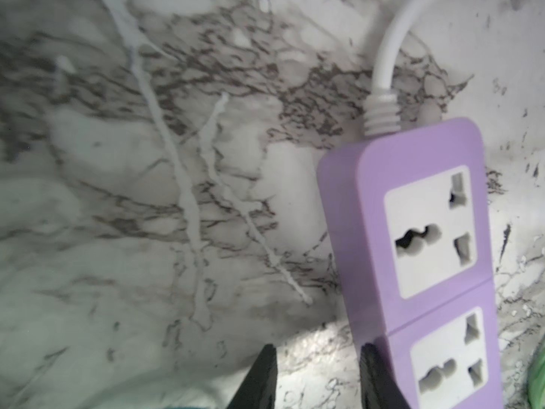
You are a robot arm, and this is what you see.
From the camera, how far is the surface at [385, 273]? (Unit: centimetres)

6.9 cm

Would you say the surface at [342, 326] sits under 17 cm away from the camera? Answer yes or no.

Yes

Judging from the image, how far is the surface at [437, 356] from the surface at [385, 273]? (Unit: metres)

0.037 m

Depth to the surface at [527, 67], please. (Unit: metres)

0.104 m

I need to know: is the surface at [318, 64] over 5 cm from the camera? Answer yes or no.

Yes

